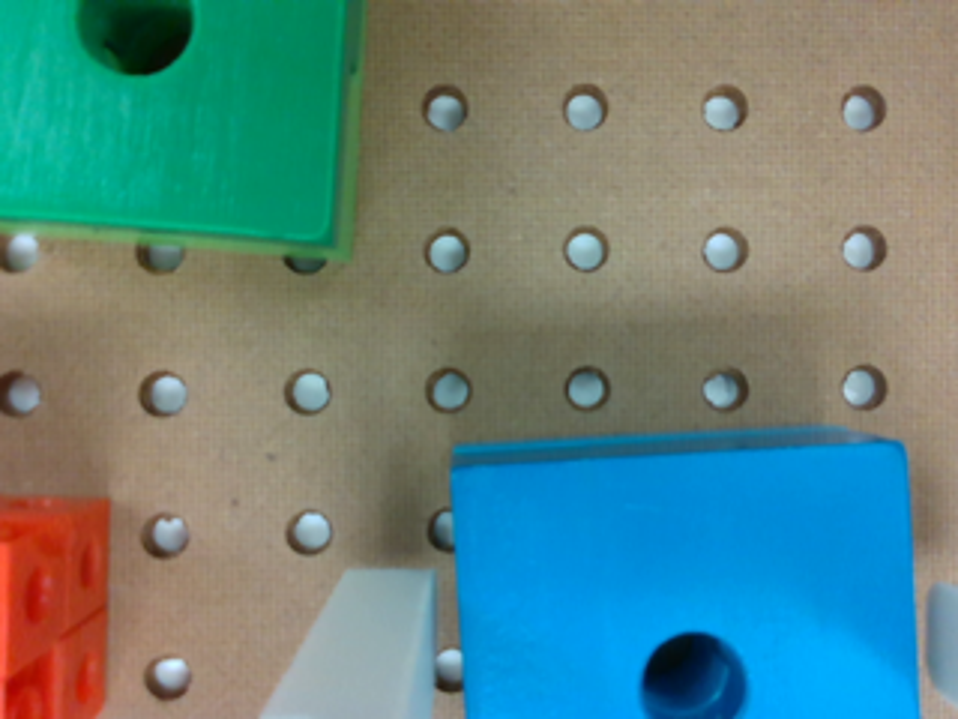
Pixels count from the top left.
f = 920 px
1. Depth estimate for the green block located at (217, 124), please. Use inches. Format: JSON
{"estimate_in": 5.2}
